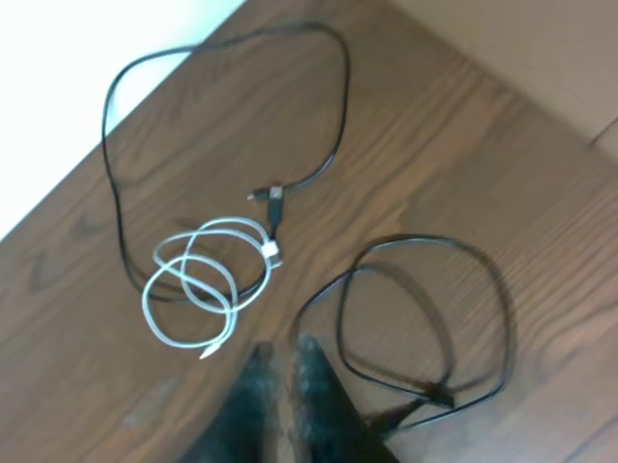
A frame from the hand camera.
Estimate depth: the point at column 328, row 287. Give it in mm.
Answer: I'd say 434 millimetres.
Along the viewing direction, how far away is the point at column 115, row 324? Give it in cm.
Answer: Roughly 47 centimetres.
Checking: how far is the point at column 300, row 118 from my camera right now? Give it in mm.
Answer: Somewhere near 482 millimetres.
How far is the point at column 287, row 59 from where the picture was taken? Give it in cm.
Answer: Looks like 50 centimetres.
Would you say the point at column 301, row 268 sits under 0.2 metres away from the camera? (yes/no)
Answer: no
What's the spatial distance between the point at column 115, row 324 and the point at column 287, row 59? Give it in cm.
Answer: About 38 centimetres.
